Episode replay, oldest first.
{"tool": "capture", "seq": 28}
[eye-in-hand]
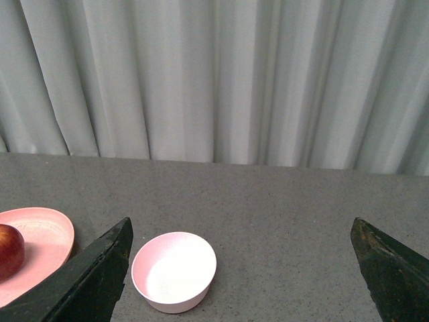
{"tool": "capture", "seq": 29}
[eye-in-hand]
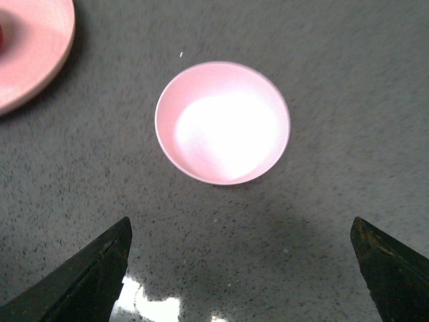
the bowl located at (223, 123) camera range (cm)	29.0
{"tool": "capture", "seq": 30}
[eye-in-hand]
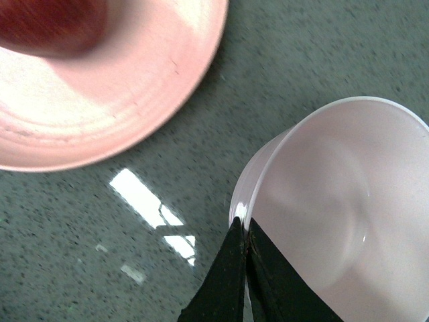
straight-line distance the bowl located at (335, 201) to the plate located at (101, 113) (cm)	16.4
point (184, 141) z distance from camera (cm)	18.4
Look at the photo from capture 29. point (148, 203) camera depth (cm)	25.6
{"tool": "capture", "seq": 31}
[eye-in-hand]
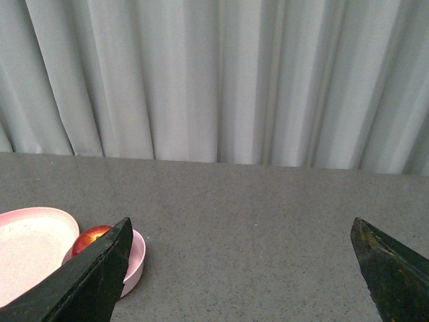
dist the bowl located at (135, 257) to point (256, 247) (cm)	20.4
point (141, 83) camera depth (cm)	63.3
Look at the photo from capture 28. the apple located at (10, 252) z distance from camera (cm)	39.3
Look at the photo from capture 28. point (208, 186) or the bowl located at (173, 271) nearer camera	bowl located at (173, 271)
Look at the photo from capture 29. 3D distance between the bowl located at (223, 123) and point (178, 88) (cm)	6.3
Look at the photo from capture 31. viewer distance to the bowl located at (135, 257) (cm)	42.3
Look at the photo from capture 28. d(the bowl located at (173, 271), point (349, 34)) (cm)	60.0
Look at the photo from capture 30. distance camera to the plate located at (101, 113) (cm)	18.1
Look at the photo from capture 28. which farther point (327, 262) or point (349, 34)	point (349, 34)
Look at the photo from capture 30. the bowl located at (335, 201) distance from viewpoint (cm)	16.5
